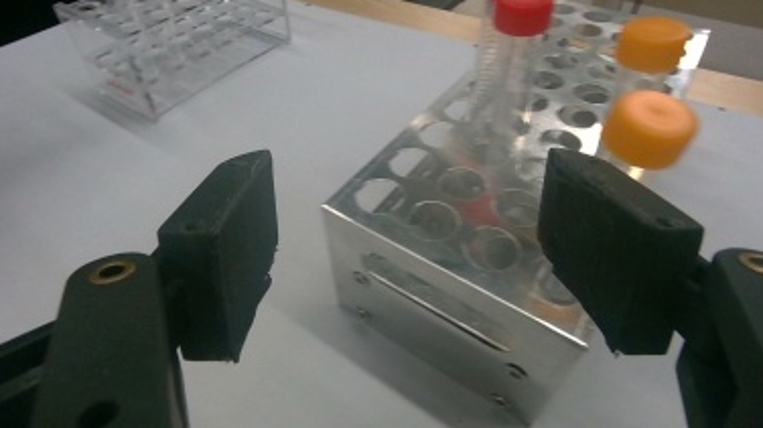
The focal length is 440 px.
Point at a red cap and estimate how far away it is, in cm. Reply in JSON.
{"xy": [524, 1], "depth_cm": 15.5}
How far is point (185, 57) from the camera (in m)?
0.34
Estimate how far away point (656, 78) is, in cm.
14.7
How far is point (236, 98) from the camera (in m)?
0.36
